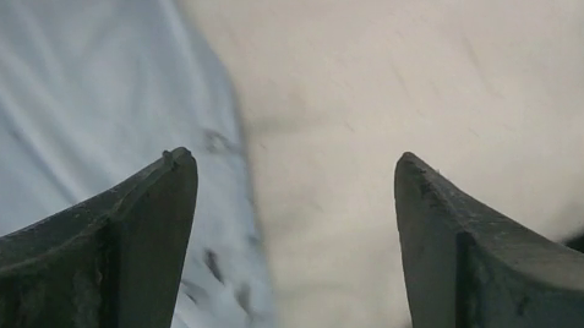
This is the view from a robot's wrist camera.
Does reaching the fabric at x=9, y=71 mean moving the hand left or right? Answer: The fabric at x=9, y=71? left.
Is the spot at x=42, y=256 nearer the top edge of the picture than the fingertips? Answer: No.
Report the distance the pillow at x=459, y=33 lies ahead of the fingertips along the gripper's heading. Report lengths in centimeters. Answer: Approximately 14.3 centimeters.
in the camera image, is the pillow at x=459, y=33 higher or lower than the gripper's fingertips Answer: The pillow at x=459, y=33 is higher in the camera image.
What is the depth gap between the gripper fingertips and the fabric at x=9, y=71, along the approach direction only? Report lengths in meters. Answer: Roughly 0.075 meters.
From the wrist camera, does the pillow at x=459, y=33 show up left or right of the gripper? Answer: Should be right.
